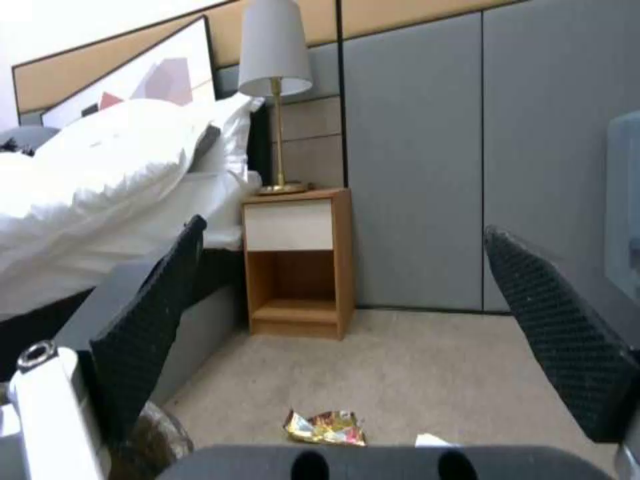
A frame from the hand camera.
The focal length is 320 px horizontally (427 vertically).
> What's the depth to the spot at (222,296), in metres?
Approx. 1.277m.
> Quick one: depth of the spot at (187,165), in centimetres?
Approx. 103.2cm.
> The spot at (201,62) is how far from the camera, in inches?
Approx. 60.9in.
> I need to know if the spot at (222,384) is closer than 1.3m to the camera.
Yes.
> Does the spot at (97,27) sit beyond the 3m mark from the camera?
No.
